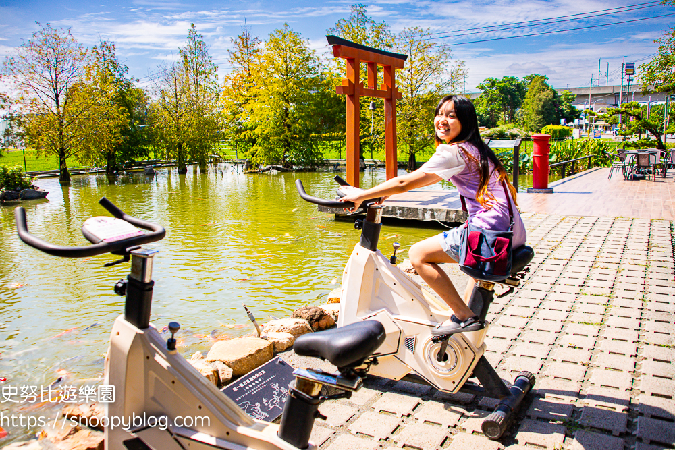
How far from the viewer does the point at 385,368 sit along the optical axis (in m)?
2.62

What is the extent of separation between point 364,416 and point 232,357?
994mm

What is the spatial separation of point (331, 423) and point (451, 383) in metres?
0.68

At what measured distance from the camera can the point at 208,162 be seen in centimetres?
2822

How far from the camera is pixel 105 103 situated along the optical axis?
2303 cm

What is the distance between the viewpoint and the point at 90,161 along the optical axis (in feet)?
80.3

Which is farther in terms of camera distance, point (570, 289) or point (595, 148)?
point (595, 148)

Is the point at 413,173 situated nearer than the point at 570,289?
Yes

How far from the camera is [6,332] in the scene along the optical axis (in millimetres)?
4477

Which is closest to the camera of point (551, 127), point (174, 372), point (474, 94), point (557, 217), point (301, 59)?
point (174, 372)

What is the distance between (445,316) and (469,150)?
35.1 inches

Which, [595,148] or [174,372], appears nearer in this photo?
[174,372]

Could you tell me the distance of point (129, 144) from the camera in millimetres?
28109

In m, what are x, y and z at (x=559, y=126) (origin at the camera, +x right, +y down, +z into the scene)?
(21.55, -9.58, 45.25)

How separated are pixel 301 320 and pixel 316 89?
86.8ft

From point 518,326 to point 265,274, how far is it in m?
3.46

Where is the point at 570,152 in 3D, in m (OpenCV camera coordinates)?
(10.69, -3.31, 21.34)

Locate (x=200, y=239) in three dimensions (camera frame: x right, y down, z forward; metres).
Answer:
(-2.50, 0.27, 8.50)

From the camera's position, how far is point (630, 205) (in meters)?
9.30

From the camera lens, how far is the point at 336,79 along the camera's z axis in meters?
28.2

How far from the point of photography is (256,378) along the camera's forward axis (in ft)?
9.19

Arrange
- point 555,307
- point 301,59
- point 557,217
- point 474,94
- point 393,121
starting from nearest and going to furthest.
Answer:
point 555,307 → point 557,217 → point 393,121 → point 301,59 → point 474,94

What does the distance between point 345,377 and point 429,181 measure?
1.11 metres
